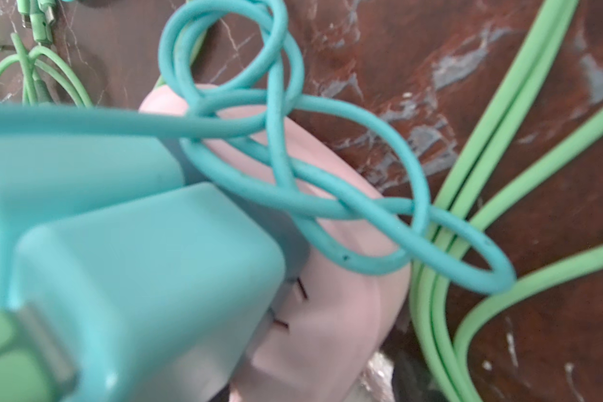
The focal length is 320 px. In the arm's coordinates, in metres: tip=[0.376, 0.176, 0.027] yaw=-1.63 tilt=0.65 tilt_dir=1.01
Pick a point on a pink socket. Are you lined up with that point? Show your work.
Pink socket: at (322, 340)
Going straight down, the gripper lands at: (303, 366)
Error right in the picture ≈ 0.011 m
Error up in the picture ≈ 0.017 m
Picture right, in the arm's axes = (cos(yaw), sin(yaw)) = (cos(-1.63), sin(-1.63)) = (-0.059, -0.998)
Picture up, in the arm's axes = (-sin(yaw), cos(yaw)) = (0.998, -0.059)
Move = error right * picture right + error up * picture up = 0.011 * (-0.059, -0.998) + 0.017 * (0.998, -0.059) = (0.016, -0.012) m
Target = tip + move = (0.376, 0.176) + (0.016, -0.012) = (0.392, 0.164) m
Distance to move = sqrt(0.016^2 + (-0.012)^2) = 0.02000 m
Lined up (within 0.02 m)? 0.02000 >= 0.02, so no
